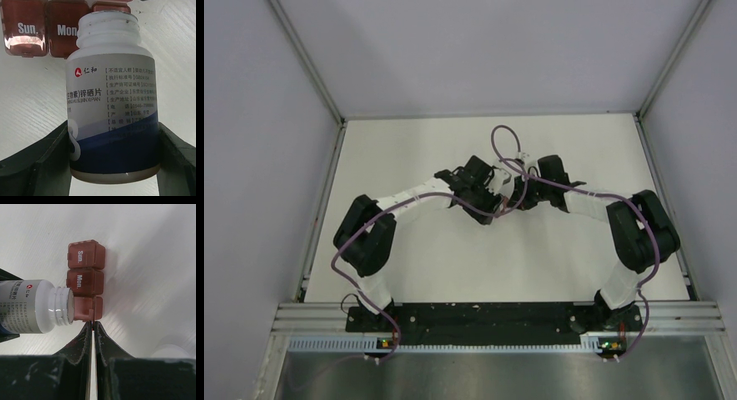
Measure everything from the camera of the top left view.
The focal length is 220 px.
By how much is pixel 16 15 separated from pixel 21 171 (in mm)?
111

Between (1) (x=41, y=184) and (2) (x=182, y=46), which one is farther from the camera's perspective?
(2) (x=182, y=46)

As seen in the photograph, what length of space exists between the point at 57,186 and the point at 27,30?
0.335 ft

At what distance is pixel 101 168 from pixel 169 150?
3.2 centimetres

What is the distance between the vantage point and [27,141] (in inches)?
8.12

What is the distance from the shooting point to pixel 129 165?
3.86 inches

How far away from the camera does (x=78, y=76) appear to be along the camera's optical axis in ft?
0.349

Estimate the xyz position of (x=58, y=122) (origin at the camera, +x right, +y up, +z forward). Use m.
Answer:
(-0.036, -0.022, 0.200)

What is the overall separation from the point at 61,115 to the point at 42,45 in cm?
6.8

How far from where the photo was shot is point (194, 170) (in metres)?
0.070

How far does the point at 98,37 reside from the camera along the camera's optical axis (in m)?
0.109

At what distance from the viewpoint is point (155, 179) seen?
0.232m

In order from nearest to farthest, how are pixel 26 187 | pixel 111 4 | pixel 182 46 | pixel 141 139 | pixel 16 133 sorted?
pixel 26 187
pixel 141 139
pixel 111 4
pixel 182 46
pixel 16 133

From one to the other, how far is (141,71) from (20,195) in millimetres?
72

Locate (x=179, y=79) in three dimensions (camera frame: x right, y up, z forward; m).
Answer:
(0.073, 0.016, 0.192)

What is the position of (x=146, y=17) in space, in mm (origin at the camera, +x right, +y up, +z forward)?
(39, 64, 171)

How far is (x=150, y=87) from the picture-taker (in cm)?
10.8

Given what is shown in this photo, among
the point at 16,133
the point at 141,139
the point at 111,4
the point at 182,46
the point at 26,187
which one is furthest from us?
the point at 16,133

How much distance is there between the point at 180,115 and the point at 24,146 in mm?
150

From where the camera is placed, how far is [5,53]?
0.579 ft

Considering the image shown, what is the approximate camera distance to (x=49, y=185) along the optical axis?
90 millimetres

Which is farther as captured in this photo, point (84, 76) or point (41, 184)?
point (84, 76)
